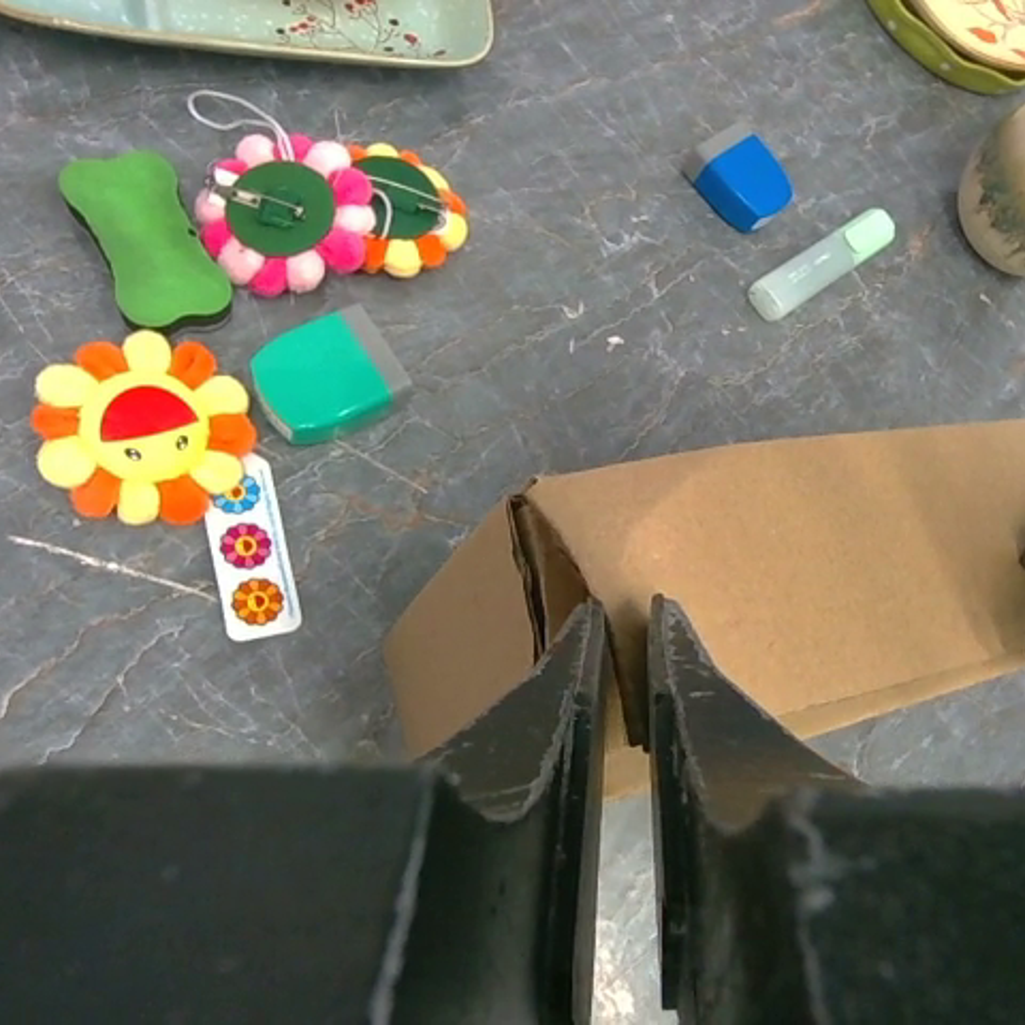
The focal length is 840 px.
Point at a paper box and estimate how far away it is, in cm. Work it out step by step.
Position in the image: (844, 571)
Edges: (798, 438), (847, 722)
Size in pixels = sqrt((847 - 798)**2 + (722 - 438)**2) = 288 px
True size ~ 6.5 cm
Depth = focal length * true size / size in pixels = 840 * 6.5 / 288 = 19.0 cm
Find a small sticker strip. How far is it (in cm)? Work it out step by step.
Position in the image: (246, 539)
Edges: (236, 488), (266, 635)
Size in pixels = sqrt((266 - 236)**2 + (635 - 488)**2) = 150 px
True size ~ 5.7 cm
Depth = focal length * true size / size in pixels = 840 * 5.7 / 150 = 31.9 cm
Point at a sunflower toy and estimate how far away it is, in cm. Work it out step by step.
Position in the image: (146, 432)
Edges: (144, 332), (144, 522)
Size in pixels = 522 - 332 = 190 px
True size ~ 6.8 cm
Depth = focal length * true size / size in pixels = 840 * 6.8 / 190 = 30.1 cm
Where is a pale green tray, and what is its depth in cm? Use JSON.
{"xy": [398, 33], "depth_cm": 39.6}
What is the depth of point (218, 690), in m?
0.294
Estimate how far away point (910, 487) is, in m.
0.205
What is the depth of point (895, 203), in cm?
52.1
